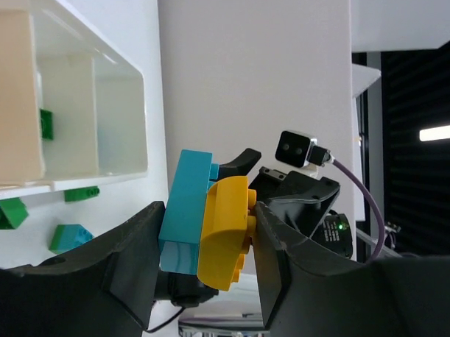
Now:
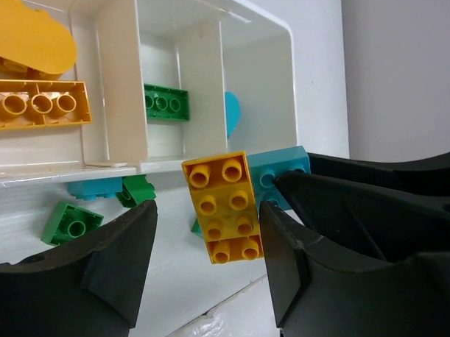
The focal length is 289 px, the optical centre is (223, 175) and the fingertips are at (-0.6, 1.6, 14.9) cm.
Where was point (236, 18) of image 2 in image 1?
[106, 59]
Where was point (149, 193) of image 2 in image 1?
[22, 212]
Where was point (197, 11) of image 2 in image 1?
[70, 43]
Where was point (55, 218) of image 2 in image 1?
out of view
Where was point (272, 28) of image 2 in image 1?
[131, 71]
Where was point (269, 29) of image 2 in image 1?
[128, 71]
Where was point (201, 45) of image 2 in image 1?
[71, 73]
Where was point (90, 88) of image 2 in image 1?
out of view
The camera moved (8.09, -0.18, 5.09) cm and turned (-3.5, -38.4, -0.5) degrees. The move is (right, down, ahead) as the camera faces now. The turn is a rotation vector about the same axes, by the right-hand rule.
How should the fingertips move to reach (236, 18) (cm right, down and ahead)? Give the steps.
Match in image 1: (106, 59)
Lens distortion: small
Corrected for the turn = (106, 59) rotated by (3.5, 38.4, 0.5) degrees = (309, 42)
Disparity in x = 309 - 236 = 73 px
Pixels from centre = 309 - 223 = 86 px
Depth = (focal length * move right - pixels from centre * move ahead) / disparity = (289 * 8.09 - 86 * 5.09) / 73 = (2338.01 - 437.74) / 73 = 1900.27 / 73 = 26.0 cm
Right of the camera: about 1.2 cm
Down from the camera: about -14.3 cm
Offset = (right, down, depth) - fingertips = (1.2, -14.3, 26.0) - (-0.6, 1.6, 14.9) = (1.8, -15.9, 11.1) cm
Between the fingers? no
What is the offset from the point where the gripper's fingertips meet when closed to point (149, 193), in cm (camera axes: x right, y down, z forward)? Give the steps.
Match in image 1: (22, 212)
Lens distortion: small
Corrected for the turn = (22, 212) rotated by (3.5, 38.4, 0.5) degrees = (241, 188)
Disparity in x = 241 - 149 = 92 px
Pixels from centre = 241 - 223 = 18 px
Depth = (focal length * move right - pixels from centre * move ahead) / disparity = (289 * 8.09 - 18 * 5.09) / 92 = (2338.01 - 91.62) / 92 = 2246.39 / 92 = 24.4 cm
Right of the camera = (x - centre x) * depth / focal length = (149 - 223) * 24.4 / 289 = -6.2 cm
Down from the camera = (y - centre y) * depth / focal length = (193 - 175) * 24.4 / 289 = 1.5 cm
Offset = (right, down, depth) - fingertips = (-6.2, 1.5, 24.4) - (-0.6, 1.6, 14.9) = (-5.6, -0.1, 9.5) cm
Between the fingers? no
